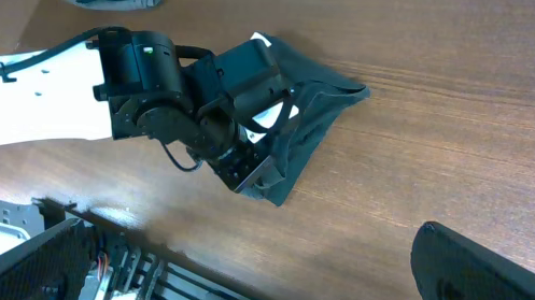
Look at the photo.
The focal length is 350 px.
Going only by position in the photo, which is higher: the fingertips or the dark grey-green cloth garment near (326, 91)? the dark grey-green cloth garment near (326, 91)
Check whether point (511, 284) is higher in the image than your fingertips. no
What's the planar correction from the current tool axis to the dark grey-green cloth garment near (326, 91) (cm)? right by 10.4 cm, down by 11.0 cm
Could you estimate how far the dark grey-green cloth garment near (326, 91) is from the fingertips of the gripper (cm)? 41.9 cm
